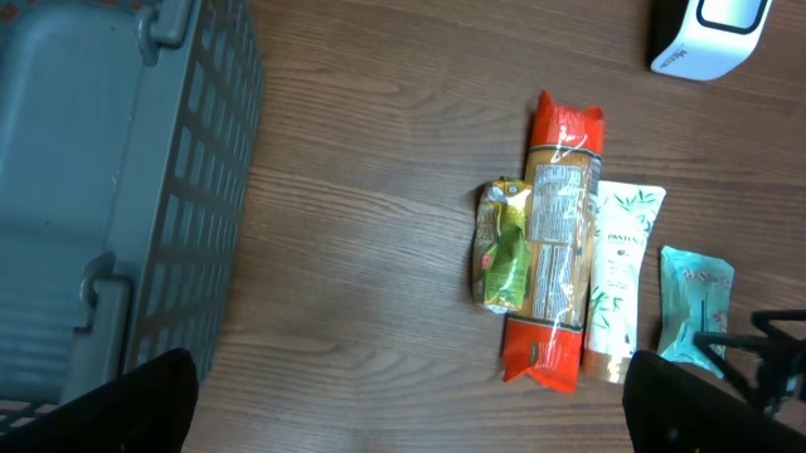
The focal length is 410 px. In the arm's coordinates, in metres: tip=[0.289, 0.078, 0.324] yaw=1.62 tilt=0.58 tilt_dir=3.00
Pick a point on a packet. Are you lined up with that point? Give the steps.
Packet: pixel (499, 246)
Going straight down, the gripper lands at: (363, 295)
Error right in the picture: about 0.128 m
Error up in the picture: about 0.050 m
Picture right, in the arm's axes = (cos(yaw), sin(yaw)) = (cos(1.62), sin(1.62)) = (-0.049, 0.999)
Picture up, in the arm's axes = (-sin(yaw), cos(yaw)) = (-0.999, -0.049)
Move = error right * picture right + error up * picture up = 0.128 * (-0.049, 0.999) + 0.050 * (-0.999, -0.049) = (-0.056, 0.125) m
New position = tip + move = (0.289, 0.078) + (-0.056, 0.125) = (0.233, 0.203) m
Length of the move = sqrt((-0.056)^2 + 0.125^2) = 0.137 m
Lined up (within 0.02 m)? 0.137 >= 0.02, so no
